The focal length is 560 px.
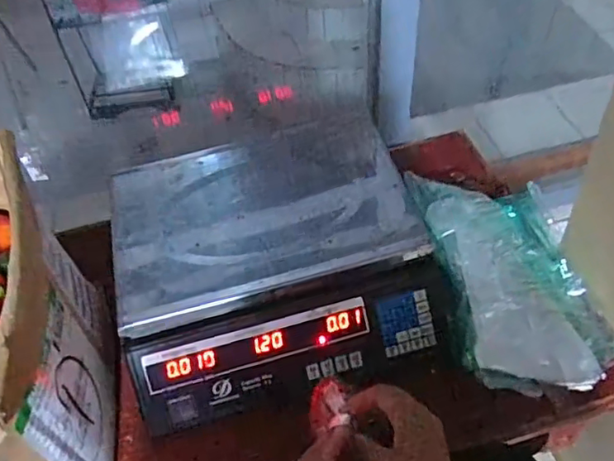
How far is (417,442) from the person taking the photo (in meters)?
0.458

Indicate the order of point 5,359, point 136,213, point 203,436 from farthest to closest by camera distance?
point 136,213 → point 203,436 → point 5,359

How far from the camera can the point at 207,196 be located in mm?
663

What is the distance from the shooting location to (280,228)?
62.1 cm

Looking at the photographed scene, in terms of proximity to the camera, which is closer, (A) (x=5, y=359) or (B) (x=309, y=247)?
(A) (x=5, y=359)

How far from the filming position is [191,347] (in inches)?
23.06

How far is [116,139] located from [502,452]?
6.850 ft

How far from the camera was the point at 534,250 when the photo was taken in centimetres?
63.4

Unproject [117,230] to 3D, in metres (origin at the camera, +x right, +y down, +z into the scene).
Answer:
(-0.217, 0.000, 0.641)

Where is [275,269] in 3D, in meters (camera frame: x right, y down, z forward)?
(-0.034, 0.042, 0.602)

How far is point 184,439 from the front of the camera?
1.895 feet

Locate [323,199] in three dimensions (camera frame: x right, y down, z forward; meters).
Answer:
(0.019, -0.035, 0.636)

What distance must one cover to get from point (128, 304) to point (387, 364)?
285 mm

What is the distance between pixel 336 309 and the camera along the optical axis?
59.7cm

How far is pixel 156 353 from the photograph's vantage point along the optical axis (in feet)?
1.901

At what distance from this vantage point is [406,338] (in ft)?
2.005

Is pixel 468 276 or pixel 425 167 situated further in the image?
pixel 425 167

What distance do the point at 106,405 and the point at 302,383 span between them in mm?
204

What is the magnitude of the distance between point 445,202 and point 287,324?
0.230 metres

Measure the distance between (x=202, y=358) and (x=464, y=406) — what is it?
284 millimetres

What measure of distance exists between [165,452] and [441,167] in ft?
1.766

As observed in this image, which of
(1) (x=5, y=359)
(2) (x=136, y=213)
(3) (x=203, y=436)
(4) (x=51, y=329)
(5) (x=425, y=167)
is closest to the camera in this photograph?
(1) (x=5, y=359)
